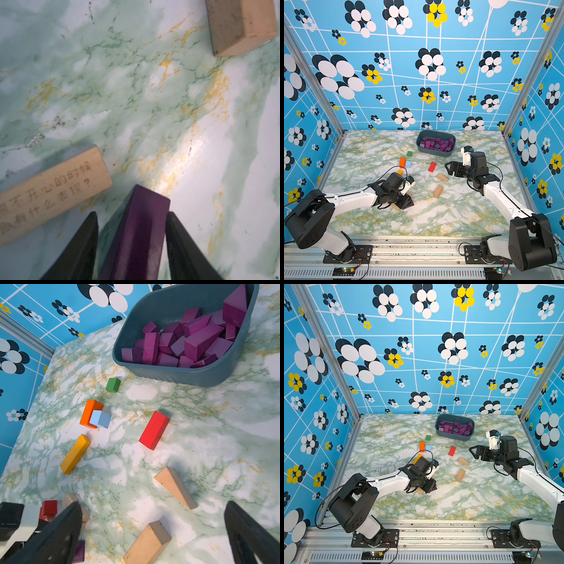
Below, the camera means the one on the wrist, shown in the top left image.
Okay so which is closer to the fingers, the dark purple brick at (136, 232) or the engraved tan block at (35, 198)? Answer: The dark purple brick.
